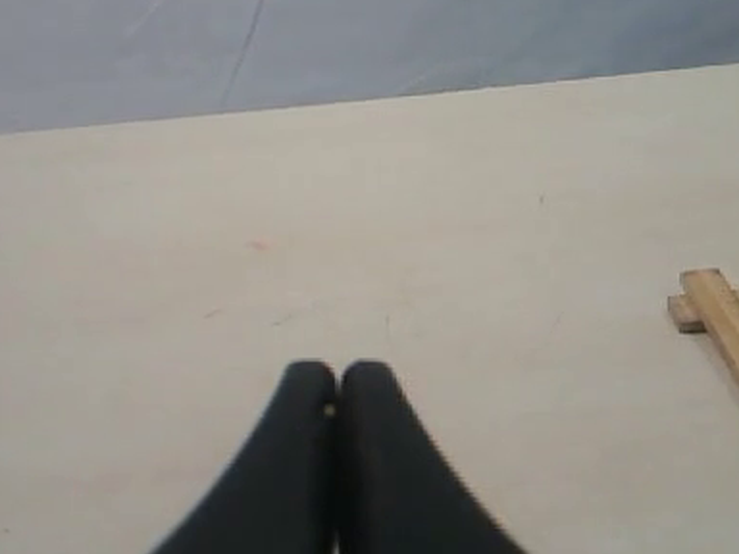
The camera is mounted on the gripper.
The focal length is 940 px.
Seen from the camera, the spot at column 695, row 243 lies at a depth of 50.8 centimeters.
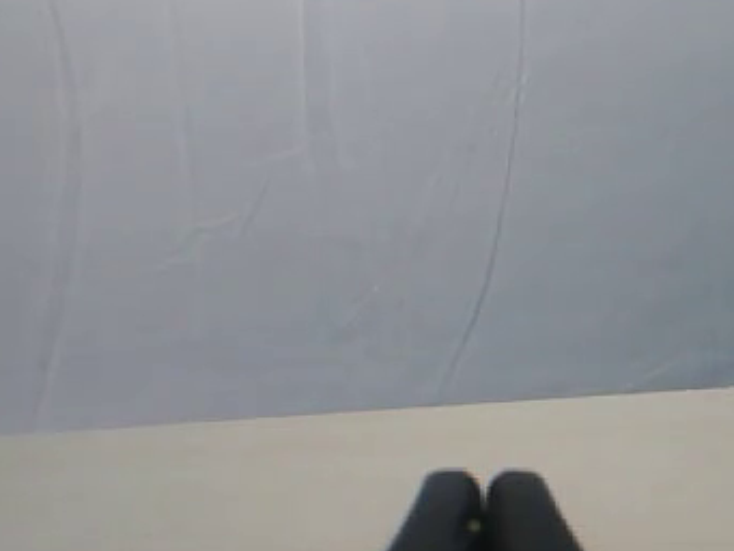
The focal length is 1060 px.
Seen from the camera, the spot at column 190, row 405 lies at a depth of 88.0 centimeters.
